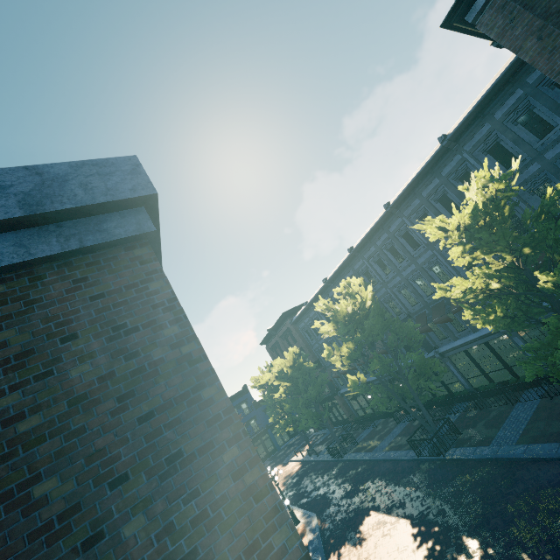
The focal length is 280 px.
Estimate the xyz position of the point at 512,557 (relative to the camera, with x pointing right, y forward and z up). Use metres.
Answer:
(6.90, 8.32, -8.26)

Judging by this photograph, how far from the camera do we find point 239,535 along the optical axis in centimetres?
197

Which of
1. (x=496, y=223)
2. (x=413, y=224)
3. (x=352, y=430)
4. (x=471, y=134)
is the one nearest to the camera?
(x=496, y=223)

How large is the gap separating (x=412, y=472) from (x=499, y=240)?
1379 centimetres

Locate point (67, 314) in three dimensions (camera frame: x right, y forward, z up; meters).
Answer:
(-1.80, 2.38, -0.29)

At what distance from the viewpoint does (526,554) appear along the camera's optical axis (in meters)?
8.17

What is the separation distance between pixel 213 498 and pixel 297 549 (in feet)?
2.33

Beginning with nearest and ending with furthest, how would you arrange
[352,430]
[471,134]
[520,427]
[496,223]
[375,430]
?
1. [496,223]
2. [520,427]
3. [471,134]
4. [375,430]
5. [352,430]

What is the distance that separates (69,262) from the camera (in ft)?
8.59

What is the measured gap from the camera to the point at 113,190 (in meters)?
2.87

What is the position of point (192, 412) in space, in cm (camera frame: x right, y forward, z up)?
(-71, 228, -108)

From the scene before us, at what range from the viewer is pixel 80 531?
1756 mm

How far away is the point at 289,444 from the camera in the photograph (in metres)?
44.5

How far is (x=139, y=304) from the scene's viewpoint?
2611 millimetres

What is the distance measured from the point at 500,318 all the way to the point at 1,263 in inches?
494

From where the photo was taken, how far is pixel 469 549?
370 inches

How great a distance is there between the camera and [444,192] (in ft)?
54.6

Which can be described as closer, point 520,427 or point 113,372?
point 113,372

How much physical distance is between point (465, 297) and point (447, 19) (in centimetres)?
1022

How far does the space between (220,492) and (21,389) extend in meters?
1.63

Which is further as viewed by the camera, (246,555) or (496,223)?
(496,223)

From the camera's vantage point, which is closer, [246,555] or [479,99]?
[246,555]

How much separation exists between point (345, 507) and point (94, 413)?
20.0 m
